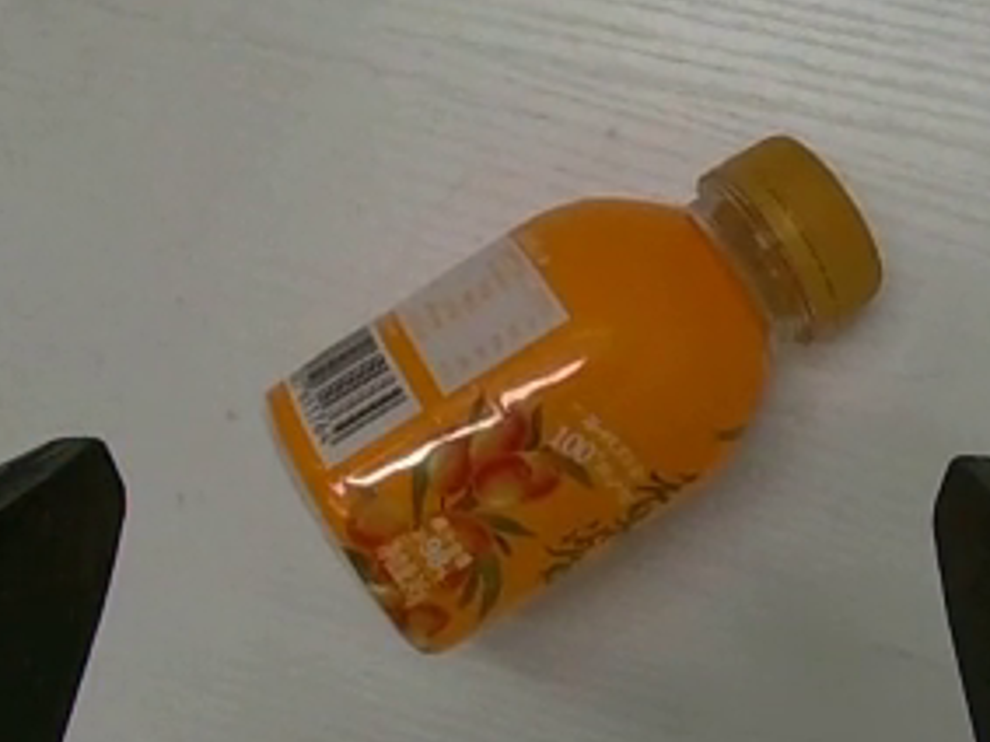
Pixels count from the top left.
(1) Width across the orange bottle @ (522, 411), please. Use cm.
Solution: 6.0 centimetres
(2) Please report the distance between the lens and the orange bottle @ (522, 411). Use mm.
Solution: 247 millimetres
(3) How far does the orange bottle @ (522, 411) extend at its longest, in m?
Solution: 0.118 metres
